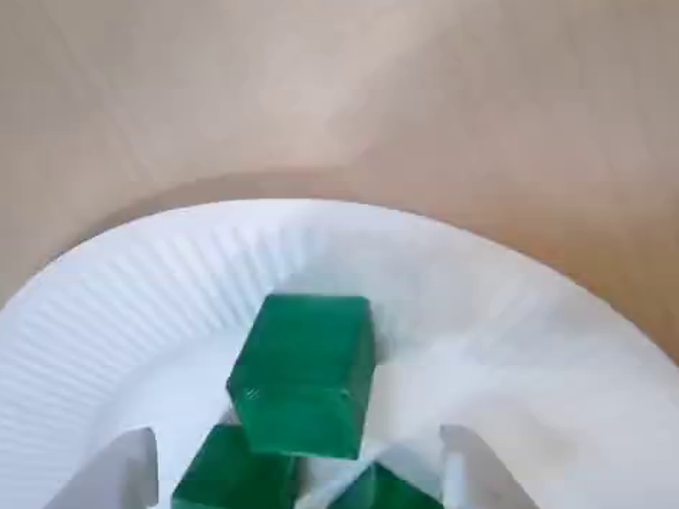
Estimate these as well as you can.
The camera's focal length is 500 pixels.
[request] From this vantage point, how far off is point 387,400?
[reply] 5.2 inches
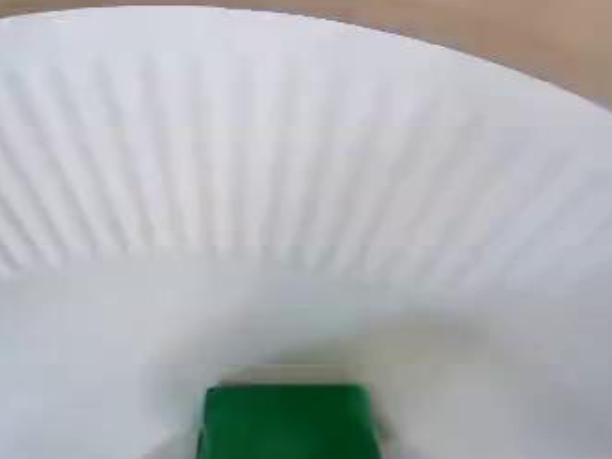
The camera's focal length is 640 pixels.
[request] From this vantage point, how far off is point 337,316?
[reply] 4.4 inches
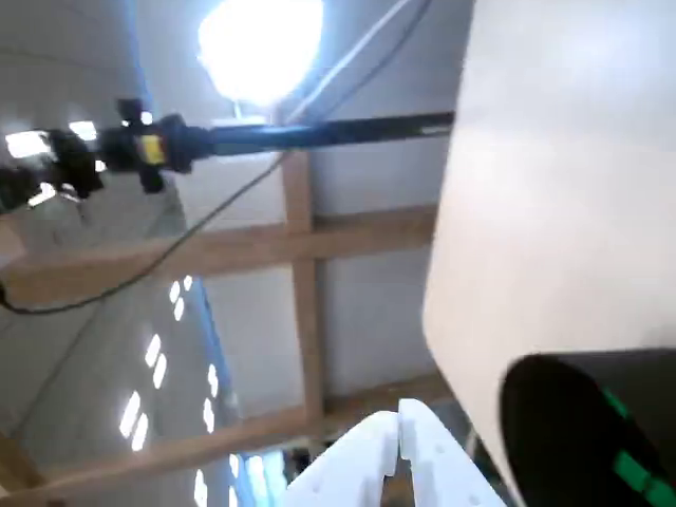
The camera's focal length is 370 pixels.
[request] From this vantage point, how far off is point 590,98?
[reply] 9.2 inches
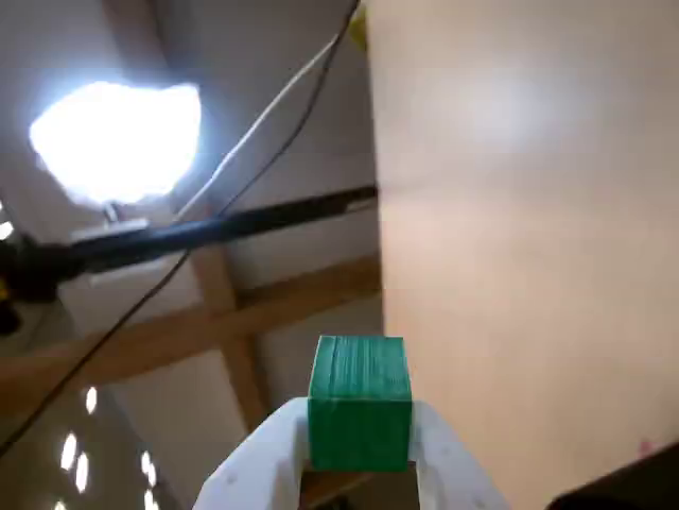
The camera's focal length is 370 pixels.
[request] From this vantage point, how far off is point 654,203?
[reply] 7.1 inches
